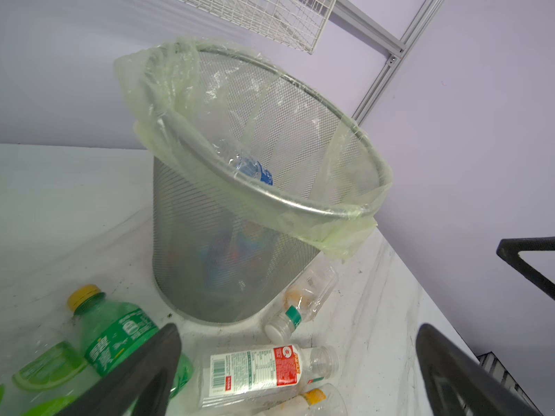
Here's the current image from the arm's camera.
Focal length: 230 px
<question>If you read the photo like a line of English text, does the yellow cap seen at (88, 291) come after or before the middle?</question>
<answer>before</answer>
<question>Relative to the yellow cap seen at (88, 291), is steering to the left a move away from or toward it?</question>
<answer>toward</answer>
